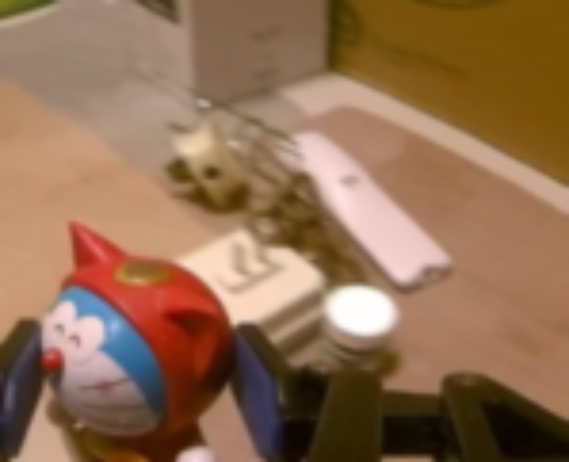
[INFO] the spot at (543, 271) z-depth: 35.7 centimetres.
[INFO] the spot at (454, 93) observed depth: 46.4 centimetres.
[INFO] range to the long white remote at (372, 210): 37.9 centimetres.
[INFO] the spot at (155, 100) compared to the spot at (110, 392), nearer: The spot at (110, 392).
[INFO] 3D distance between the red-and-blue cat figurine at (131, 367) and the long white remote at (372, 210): 27.6 centimetres.
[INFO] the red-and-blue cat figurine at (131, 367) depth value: 11.6 centimetres.
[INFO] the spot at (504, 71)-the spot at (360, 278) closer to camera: The spot at (360, 278).
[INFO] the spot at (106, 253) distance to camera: 13.5 centimetres.
